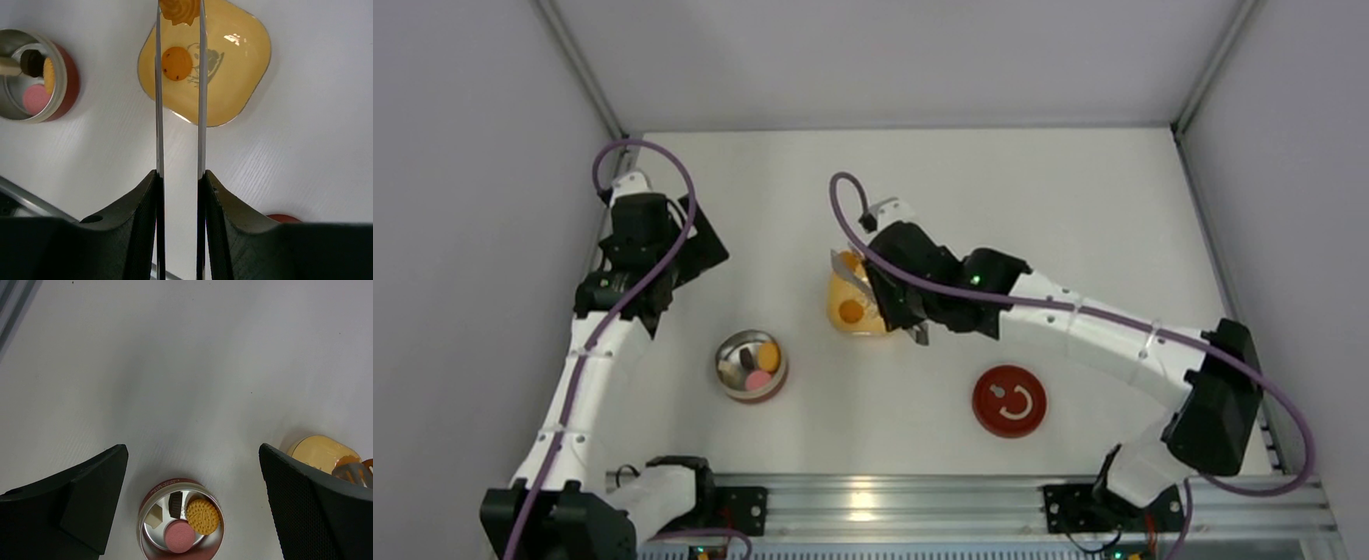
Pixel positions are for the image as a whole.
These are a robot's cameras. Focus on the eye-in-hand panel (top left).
The width of the round orange cookie at (176, 63) is 3.9 centimetres.
Along the camera's viewing axis, the round orange cookie at (176, 63) is 29.6 centimetres out.
The distance between the lens and the yellow dish at (239, 82) is 29.5 centimetres.
